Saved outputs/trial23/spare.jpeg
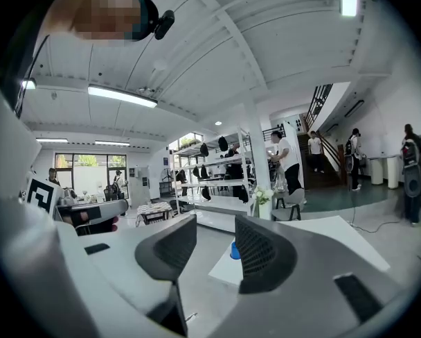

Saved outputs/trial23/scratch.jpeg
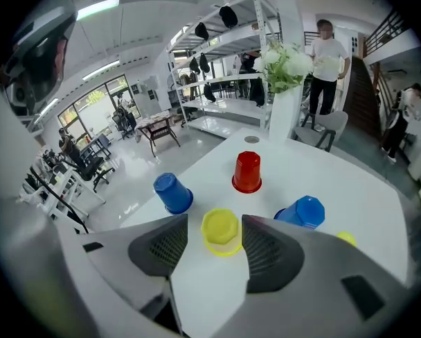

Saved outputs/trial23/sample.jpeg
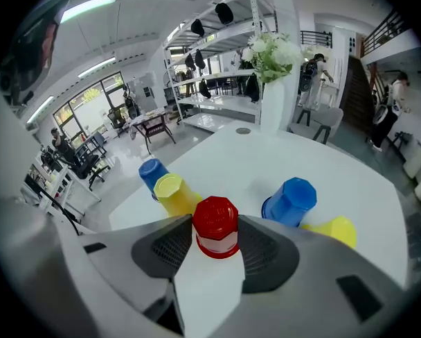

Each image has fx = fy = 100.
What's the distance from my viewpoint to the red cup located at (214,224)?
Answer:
around 0.09 m
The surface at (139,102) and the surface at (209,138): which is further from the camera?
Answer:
the surface at (139,102)
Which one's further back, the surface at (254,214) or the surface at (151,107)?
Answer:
the surface at (151,107)
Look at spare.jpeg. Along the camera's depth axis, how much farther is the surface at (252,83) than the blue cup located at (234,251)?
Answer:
around 1.19 m
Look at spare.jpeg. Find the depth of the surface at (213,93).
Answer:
around 1.98 m
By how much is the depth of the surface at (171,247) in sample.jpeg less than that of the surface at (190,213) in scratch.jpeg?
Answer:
0.16 m
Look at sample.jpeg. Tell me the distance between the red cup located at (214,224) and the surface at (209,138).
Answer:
around 0.33 m
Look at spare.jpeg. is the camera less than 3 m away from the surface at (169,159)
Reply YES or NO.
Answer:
NO
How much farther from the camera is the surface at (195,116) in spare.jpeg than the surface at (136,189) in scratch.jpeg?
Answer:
1.32 m
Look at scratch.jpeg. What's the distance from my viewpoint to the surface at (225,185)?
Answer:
around 0.26 m
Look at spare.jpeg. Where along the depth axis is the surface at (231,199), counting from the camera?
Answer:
around 2.17 m
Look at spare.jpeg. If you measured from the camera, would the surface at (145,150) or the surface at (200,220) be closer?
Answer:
the surface at (200,220)
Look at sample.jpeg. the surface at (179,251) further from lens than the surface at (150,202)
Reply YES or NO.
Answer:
NO
